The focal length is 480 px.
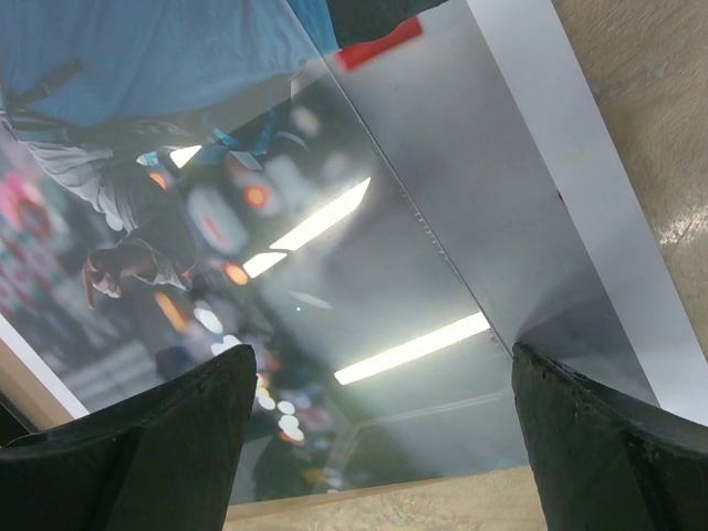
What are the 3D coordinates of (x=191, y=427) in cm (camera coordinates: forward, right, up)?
(10.2, -3.4, -3.4)

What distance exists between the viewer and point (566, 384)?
0.335ft

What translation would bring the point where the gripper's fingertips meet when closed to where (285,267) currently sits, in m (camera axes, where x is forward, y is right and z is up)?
(0.021, -0.032, 0.028)

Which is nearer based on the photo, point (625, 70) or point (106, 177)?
point (625, 70)

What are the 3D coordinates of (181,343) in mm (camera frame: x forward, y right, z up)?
(211, -74, -34)

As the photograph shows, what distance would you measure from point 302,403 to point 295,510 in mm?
85

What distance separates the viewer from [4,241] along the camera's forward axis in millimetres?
224

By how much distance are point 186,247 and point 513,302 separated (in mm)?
119

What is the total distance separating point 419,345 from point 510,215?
0.186 feet

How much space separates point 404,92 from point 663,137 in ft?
0.211

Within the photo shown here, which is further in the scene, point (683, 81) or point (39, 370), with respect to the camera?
point (39, 370)

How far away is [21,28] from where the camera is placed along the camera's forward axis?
163mm

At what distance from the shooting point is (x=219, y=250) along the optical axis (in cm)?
17.7

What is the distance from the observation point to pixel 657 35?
0.101m

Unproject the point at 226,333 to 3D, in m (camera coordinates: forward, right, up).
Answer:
(0.197, -0.051, -0.028)

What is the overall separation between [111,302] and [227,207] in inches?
3.45

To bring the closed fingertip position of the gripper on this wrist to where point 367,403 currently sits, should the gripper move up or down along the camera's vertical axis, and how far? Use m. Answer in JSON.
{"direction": "down", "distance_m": 0.025}

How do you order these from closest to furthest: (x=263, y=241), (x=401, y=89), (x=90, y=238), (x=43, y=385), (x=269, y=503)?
1. (x=401, y=89)
2. (x=263, y=241)
3. (x=90, y=238)
4. (x=269, y=503)
5. (x=43, y=385)

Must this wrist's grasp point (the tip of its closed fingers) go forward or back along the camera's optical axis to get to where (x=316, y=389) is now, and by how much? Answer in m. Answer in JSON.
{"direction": "forward", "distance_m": 0.046}

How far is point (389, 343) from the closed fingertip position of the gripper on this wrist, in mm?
20

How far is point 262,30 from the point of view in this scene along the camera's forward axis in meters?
0.132

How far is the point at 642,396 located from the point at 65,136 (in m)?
0.213

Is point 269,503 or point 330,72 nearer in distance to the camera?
point 330,72

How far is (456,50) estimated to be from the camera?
11.6 cm

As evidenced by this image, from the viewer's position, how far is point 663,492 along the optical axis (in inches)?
2.53

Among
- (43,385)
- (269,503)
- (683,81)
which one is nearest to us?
(683,81)

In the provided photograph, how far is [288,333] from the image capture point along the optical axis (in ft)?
0.603
